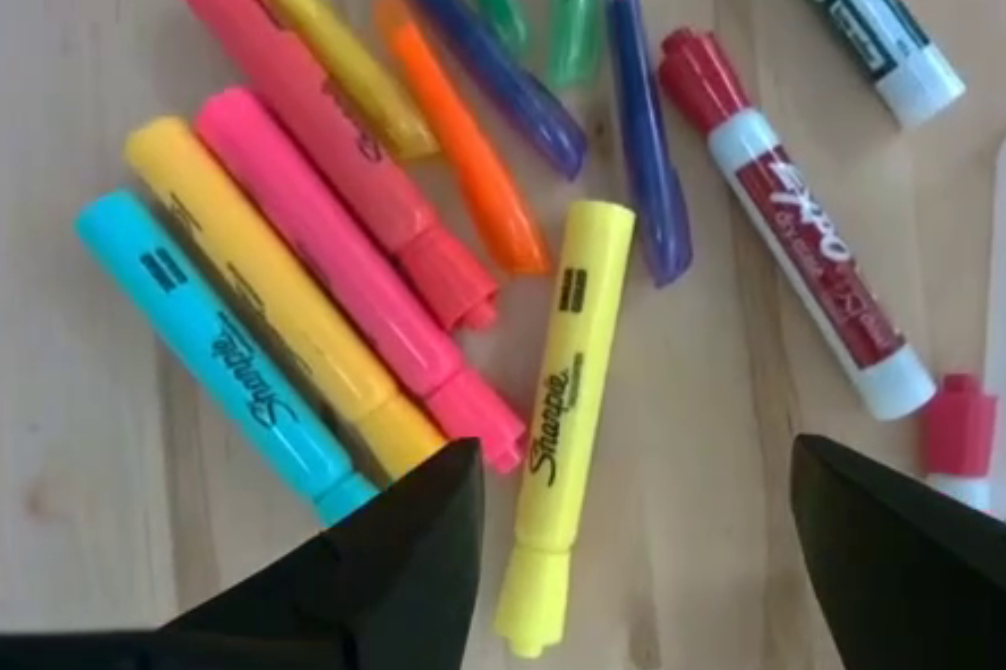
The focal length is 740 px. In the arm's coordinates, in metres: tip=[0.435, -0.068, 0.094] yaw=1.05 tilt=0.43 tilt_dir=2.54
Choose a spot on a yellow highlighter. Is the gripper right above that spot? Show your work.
Yellow highlighter: pixel (563, 419)
Where the gripper would land: (606, 439)
Offset right in the picture: about -0.013 m
Offset up in the picture: about 0.006 m
Picture right, in the arm's axes = (cos(yaw), sin(yaw)) = (cos(1.05), sin(1.05)) = (0.498, 0.867)
Picture up, in the arm's axes = (-sin(yaw), cos(yaw)) = (-0.867, 0.498)
Move = offset right * picture right + offset up * picture up = -0.013 * (0.498, 0.867) + 0.006 * (-0.867, 0.498) = (-0.012, -0.008) m
Goal = tip + move = (0.435, -0.068) + (-0.012, -0.008) = (0.423, -0.076) m
Distance to move = sqrt((-0.012)^2 + (-0.008)^2) = 0.014 m
Lined up (within 0.02 m)? 0.014 < 0.02, so yes
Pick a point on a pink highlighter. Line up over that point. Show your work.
Pink highlighter: pixel (350, 265)
Where the gripper would land: (606, 439)
Offset right in the picture: about -0.068 m
Offset up in the picture: about 0.045 m
Picture right, in the arm's axes = (cos(yaw), sin(yaw)) = (cos(1.05), sin(1.05)) = (0.498, 0.867)
Picture up, in the arm's axes = (-sin(yaw), cos(yaw)) = (-0.867, 0.498)
Move = offset right * picture right + offset up * picture up = -0.068 * (0.498, 0.867) + 0.045 * (-0.867, 0.498) = (-0.073, -0.037) m
Goal = tip + move = (0.435, -0.068) + (-0.073, -0.037) = (0.362, -0.105) m
Distance to move = sqrt((-0.073)^2 + (-0.037)^2) = 0.082 m
Lined up before the move (within 0.02 m)? 0.082 >= 0.02, so no
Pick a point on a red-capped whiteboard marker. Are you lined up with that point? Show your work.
Red-capped whiteboard marker: pixel (803, 220)
Where the gripper would land: (606, 439)
Offset right in the picture: about 0.051 m
Offset up in the picture: about 0.059 m
Picture right, in the arm's axes = (cos(yaw), sin(yaw)) = (cos(1.05), sin(1.05)) = (0.498, 0.867)
Picture up, in the arm's axes = (-sin(yaw), cos(yaw)) = (-0.867, 0.498)
Move = offset right * picture right + offset up * picture up = 0.051 * (0.498, 0.867) + 0.059 * (-0.867, 0.498) = (-0.026, 0.074) m
Goal = tip + move = (0.435, -0.068) + (-0.026, 0.074) = (0.409, 0.006) m
Distance to move = sqrt((-0.026)^2 + 0.074^2) = 0.078 m
Lined up (within 0.02 m)? 0.078 >= 0.02, so no
